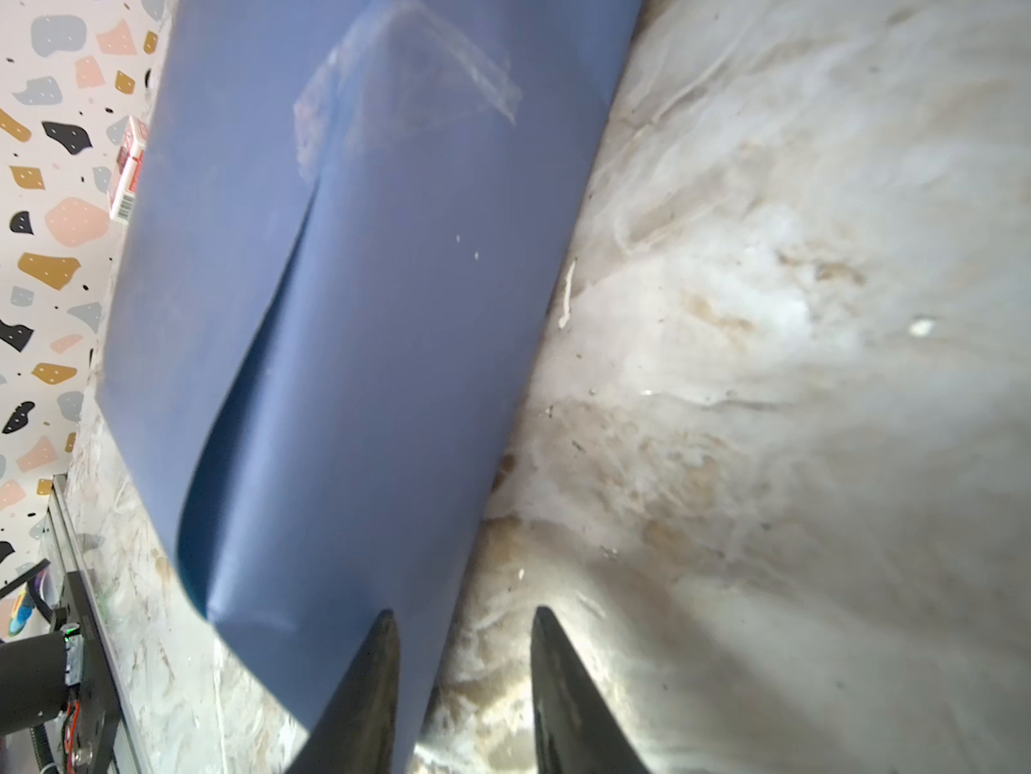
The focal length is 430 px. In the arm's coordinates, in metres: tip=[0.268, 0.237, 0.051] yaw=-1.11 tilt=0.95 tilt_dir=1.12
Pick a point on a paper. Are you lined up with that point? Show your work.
Paper: at (356, 302)
Spot straight below the gripper: (542, 599)
Offset right in the image ≈ 0.004 m
Offset up in the image ≈ 0.059 m
Image right, in the arm's axes = (cos(yaw), sin(yaw)) = (cos(-1.11), sin(-1.11)) = (0.445, -0.896)
Image up, in the arm's axes = (-sin(yaw), cos(yaw)) = (0.896, 0.445)
Move = offset right · image right + offset up · image up = 0.004 · (0.445, -0.896) + 0.059 · (0.896, 0.445) = (0.055, 0.023) m
Target = tip + move = (0.268, 0.237) + (0.055, 0.023) = (0.323, 0.260) m
Length of the move = √(0.055² + 0.023²) = 0.060 m
Lined up (within 0.02 m)? 0.060 ≥ 0.02, so no
